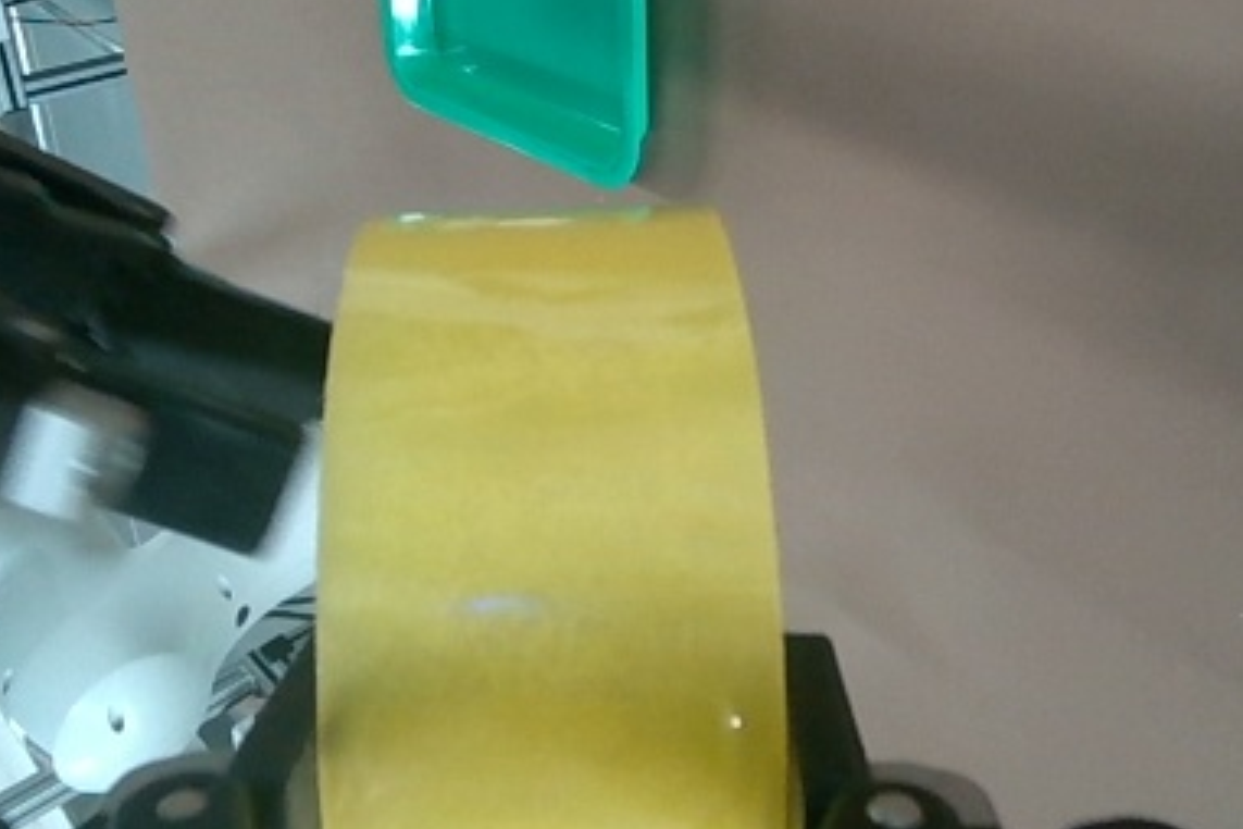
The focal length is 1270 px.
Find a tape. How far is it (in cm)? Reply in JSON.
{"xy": [559, 797], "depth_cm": 12.8}
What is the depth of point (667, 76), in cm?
73.7
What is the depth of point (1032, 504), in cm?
63.6
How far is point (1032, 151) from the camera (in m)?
0.57
